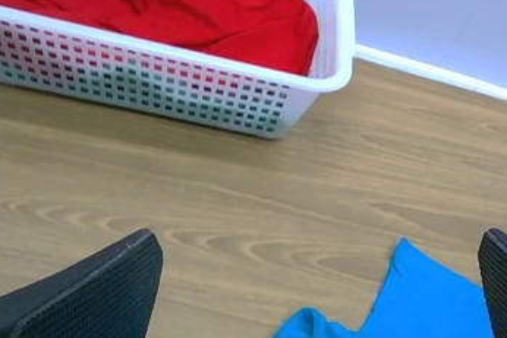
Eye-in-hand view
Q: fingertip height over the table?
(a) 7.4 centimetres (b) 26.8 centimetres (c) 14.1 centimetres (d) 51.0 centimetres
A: b
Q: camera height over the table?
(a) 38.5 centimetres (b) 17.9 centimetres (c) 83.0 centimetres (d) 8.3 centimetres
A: a
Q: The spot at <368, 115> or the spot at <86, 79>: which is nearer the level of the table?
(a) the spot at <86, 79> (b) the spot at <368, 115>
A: b
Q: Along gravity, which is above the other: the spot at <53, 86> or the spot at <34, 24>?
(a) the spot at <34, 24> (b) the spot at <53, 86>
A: a
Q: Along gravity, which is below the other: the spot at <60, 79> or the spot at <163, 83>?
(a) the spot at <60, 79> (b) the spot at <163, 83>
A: a
